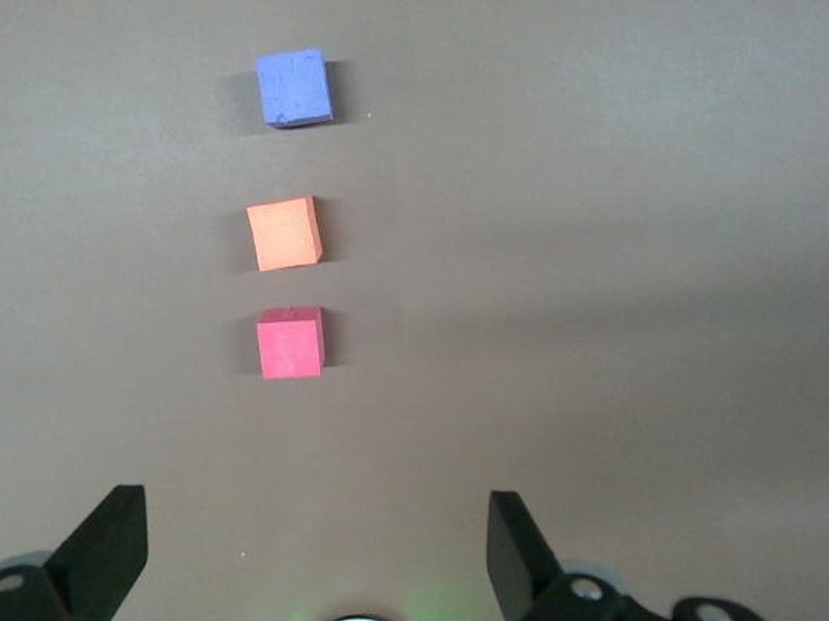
Prompt: Please tell me the depth of the orange block located at (285,226) as seen from the camera.
Response: 56.0 cm

Prompt: What gripper opening do I need for the orange block located at (285,226)?
Response: 6.1 cm

